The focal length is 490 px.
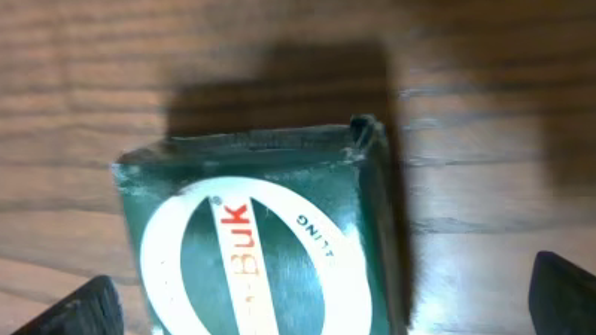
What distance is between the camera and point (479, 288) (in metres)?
0.124

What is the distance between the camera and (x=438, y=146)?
4.50 inches

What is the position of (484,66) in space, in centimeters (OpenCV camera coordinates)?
(4.2, -2.3, 10.5)

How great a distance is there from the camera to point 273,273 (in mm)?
108

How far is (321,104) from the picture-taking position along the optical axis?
0.119 m

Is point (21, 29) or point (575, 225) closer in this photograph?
point (575, 225)

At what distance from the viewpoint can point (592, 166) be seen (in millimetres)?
106

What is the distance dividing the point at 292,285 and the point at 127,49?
76 mm

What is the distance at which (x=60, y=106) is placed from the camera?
143 millimetres

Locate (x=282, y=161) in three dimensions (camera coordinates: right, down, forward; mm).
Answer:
(-3, -1, 100)

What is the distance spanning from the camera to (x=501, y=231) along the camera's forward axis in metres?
0.117

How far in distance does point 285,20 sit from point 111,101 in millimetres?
57

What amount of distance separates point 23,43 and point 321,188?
0.102 meters

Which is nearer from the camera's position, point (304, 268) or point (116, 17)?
point (304, 268)

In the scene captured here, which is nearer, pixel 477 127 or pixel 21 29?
pixel 477 127

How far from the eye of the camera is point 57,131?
0.480 feet

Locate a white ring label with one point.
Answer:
(262, 258)

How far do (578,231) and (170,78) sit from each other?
0.108 metres
